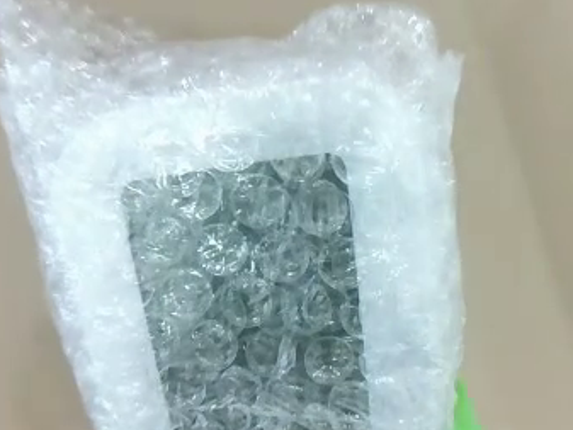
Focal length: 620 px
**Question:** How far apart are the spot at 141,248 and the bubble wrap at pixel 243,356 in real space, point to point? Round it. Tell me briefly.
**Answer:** Estimated: 0.03 m.

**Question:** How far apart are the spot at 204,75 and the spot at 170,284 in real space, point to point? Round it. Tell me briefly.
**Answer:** Estimated: 0.04 m.

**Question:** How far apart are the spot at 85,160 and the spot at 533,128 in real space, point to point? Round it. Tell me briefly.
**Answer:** Estimated: 0.34 m.

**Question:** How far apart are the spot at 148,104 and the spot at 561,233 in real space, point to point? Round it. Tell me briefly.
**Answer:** Estimated: 0.35 m.

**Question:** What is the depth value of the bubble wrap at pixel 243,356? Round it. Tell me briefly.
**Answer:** Depth: 0.11 m.

